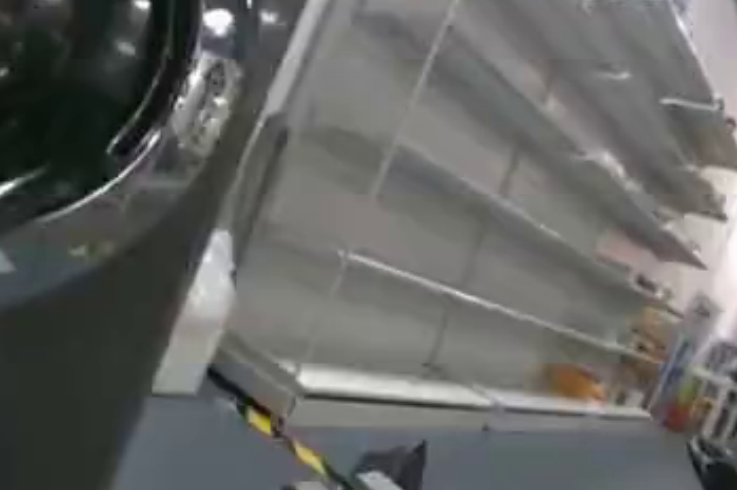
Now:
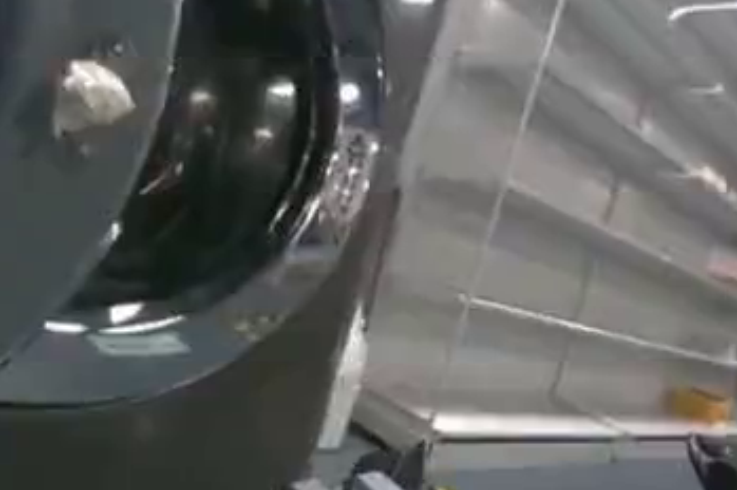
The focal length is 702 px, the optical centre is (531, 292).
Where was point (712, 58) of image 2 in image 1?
[623, 44]
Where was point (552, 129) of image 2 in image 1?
[454, 93]
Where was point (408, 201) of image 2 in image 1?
[294, 146]
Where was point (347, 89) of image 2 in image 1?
[217, 13]
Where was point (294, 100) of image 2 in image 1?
[149, 14]
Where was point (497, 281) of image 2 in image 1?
[383, 240]
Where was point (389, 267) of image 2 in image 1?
[268, 212]
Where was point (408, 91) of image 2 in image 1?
[285, 26]
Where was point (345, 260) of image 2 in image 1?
[196, 194]
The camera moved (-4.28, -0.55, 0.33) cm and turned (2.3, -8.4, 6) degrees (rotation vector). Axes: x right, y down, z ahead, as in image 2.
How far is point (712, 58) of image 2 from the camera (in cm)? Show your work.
Match in image 1: (623, 44)
Lens distortion: small
With the camera's turn undone = (623, 44) rotated by (-2.3, 8.4, -6) degrees = (703, 55)
Shift in x = 703 - 712 = -9 px, too small to triangulate
Estimated depth ≈ 288.0 cm
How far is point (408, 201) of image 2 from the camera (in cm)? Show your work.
Match in image 1: (294, 146)
Lens distortion: small
With the camera's turn undone = (294, 146) rotated by (-2.3, 8.4, -6) degrees = (393, 199)
Shift in x = 393 - 408 = -15 px
Pixels from centre = 393 - 531 = -138 px
Depth = (focal length × move right - pixels from centre × move ahead) / shift = (702 × (-4.28) - (-138) × 0.33) / (-15) = (-3004.56 - (-45.54)) / (-15) = -2959.02 / (-15) = 197.3 cm
